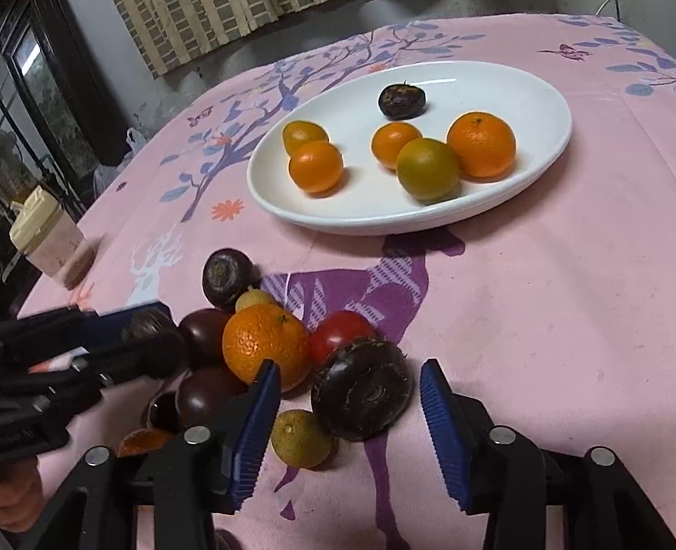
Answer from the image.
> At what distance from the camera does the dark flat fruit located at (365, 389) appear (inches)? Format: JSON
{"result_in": 4.8}
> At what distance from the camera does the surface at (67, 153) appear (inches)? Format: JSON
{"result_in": 54.5}
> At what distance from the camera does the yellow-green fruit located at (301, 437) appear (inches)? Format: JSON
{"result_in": 5.0}
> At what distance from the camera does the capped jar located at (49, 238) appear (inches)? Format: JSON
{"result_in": 12.4}
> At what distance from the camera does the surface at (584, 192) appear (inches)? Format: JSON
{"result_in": 6.7}
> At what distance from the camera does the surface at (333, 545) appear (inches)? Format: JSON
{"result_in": 4.3}
